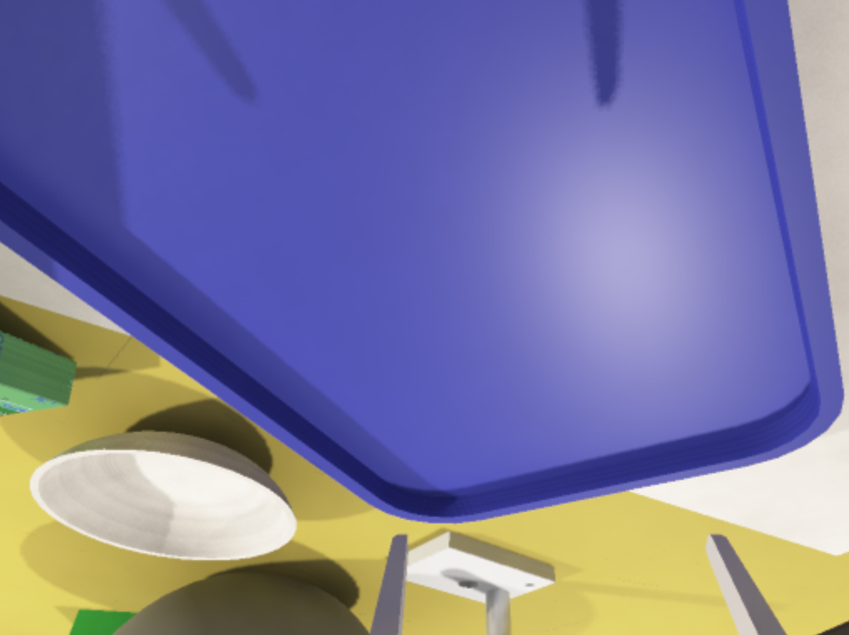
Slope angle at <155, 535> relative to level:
53 deg
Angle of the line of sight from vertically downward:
49 deg
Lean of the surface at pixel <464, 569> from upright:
90 deg
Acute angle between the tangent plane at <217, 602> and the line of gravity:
38 deg
